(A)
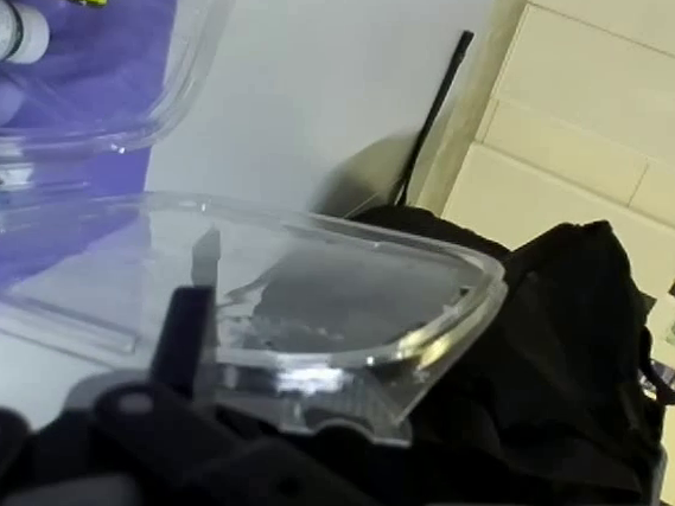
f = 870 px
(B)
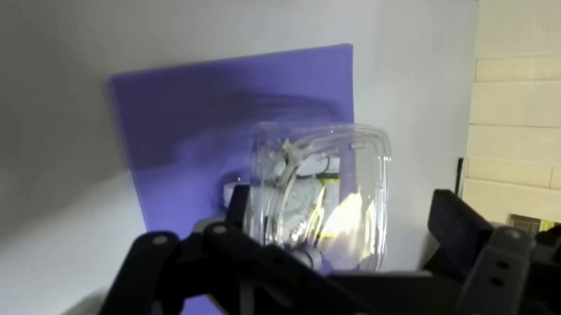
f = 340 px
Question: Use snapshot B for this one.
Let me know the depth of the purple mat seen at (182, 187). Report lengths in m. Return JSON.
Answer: {"estimate_m": 0.21}

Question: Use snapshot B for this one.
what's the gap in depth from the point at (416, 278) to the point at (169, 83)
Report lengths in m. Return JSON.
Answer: {"estimate_m": 0.10}

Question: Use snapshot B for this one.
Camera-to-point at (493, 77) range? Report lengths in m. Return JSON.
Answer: {"estimate_m": 3.64}

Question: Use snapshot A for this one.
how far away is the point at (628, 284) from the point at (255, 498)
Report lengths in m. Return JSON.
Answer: {"estimate_m": 0.85}

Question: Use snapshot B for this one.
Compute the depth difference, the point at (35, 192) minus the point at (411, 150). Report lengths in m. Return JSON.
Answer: {"estimate_m": -0.41}

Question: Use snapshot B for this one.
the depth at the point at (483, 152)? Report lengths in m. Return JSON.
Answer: {"estimate_m": 3.98}

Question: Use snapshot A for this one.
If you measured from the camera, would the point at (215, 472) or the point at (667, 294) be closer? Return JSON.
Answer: {"estimate": "point at (215, 472)"}

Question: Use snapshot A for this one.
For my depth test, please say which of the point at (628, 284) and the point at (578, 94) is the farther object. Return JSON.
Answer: {"estimate": "point at (578, 94)"}

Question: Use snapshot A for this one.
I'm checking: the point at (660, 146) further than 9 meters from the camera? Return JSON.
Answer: {"estimate": false}

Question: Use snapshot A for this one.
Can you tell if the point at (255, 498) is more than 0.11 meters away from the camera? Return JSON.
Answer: {"estimate": false}

